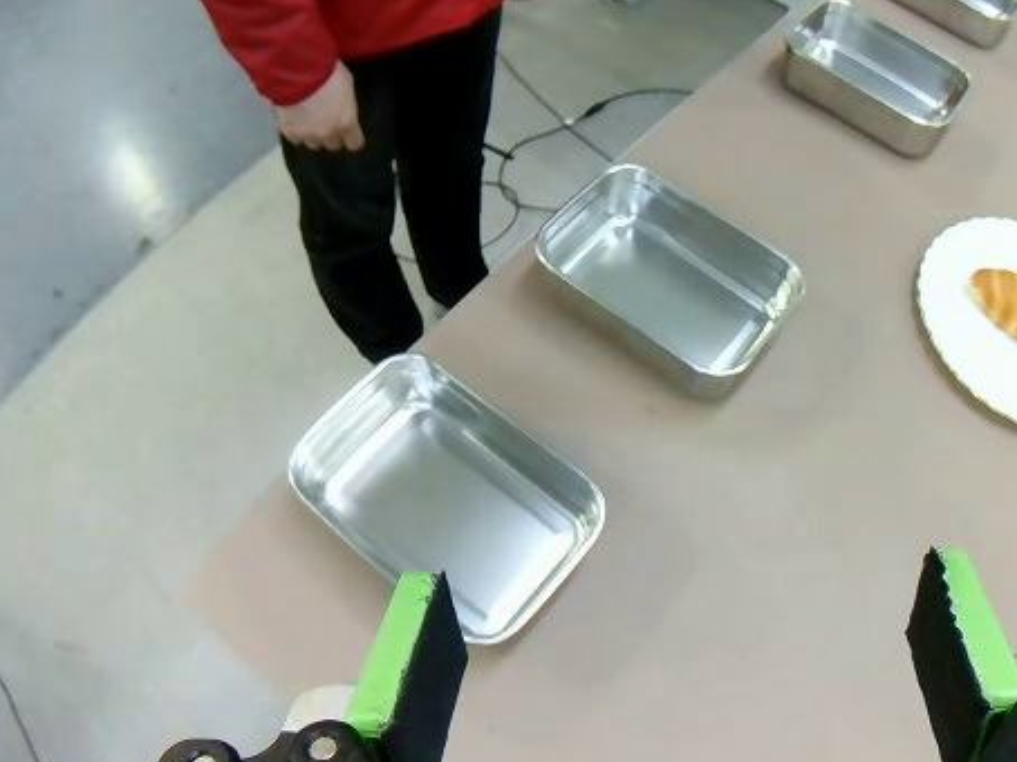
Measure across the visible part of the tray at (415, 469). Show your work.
Physical span ≈ 12.9 cm
Opposite edges: (383, 573), (504, 417)
Apparent span = √((504 - 383)² + (573 - 417)²) = 197 px
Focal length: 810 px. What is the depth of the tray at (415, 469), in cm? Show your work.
Depth = focal length × physical span / apparent span = 810 × 12.9 / 197 = 53.0 cm
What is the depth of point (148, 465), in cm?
143.1
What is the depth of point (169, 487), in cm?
141.5
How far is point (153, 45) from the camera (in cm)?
202.8
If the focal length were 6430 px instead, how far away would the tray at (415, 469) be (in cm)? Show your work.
Depth = focal length × physical span / apparent span = 6430 × 12.9 / 197 = 421.1 cm
